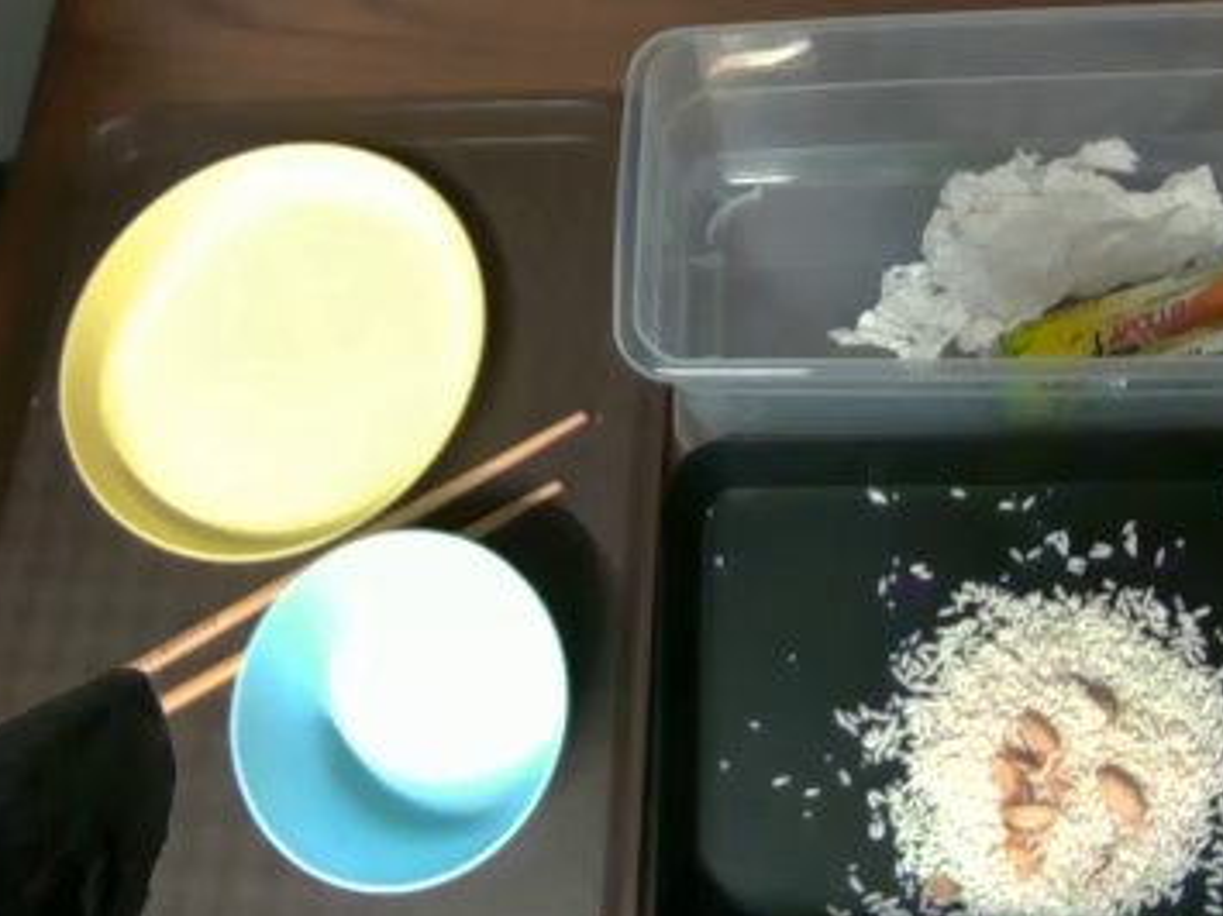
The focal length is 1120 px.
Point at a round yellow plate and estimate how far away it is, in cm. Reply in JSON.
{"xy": [277, 332], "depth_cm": 48.8}
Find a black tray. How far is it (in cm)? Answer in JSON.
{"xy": [780, 631], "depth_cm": 42.3}
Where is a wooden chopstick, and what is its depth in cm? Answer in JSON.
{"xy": [504, 511], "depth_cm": 45.0}
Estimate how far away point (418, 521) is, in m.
0.452
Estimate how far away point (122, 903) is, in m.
0.089
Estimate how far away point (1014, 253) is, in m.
0.442
